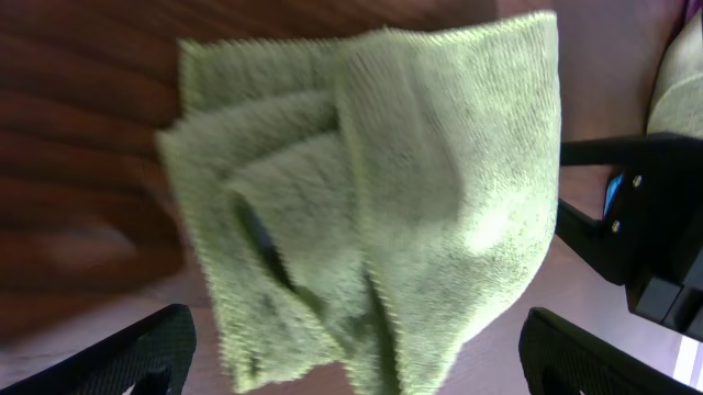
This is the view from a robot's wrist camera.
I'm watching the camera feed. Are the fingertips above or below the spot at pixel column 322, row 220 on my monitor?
The fingertips appear below the spot at pixel column 322, row 220 in the image.
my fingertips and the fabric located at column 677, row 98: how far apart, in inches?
About 16.5 in straight-line.
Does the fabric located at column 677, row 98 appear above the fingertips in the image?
Yes.
